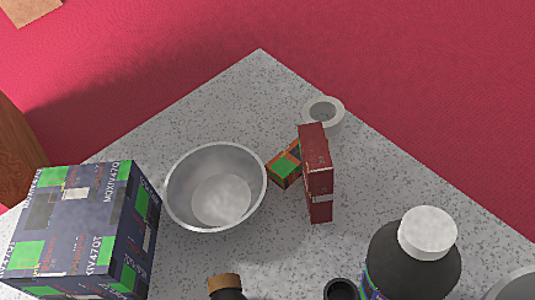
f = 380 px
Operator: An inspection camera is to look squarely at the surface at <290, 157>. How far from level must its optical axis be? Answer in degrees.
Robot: 90°.
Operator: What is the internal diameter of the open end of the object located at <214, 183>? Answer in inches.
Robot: 4 inches.
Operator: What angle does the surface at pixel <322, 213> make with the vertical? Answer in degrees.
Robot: 0°.
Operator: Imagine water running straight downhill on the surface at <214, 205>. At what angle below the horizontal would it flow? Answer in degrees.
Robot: 0°.
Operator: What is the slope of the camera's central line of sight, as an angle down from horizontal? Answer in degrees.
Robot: 52°.
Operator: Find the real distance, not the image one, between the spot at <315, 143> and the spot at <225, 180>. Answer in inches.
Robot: 5 inches.
